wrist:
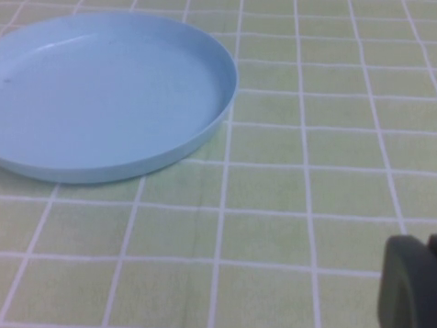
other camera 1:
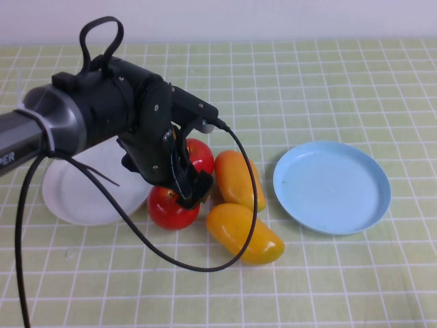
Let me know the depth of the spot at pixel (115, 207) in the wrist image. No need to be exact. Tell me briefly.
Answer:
About 0.30 metres from the camera.
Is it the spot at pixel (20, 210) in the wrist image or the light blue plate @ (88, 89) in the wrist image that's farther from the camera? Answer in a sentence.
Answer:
It's the light blue plate @ (88, 89) in the wrist image.
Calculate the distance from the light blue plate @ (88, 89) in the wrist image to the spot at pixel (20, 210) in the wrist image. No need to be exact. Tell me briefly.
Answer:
Around 0.11 metres, point to point.
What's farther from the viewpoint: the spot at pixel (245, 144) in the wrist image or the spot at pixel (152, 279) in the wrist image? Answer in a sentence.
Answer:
The spot at pixel (245, 144) in the wrist image is further.
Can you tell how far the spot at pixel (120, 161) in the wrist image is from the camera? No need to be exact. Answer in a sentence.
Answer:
That's 0.33 metres.
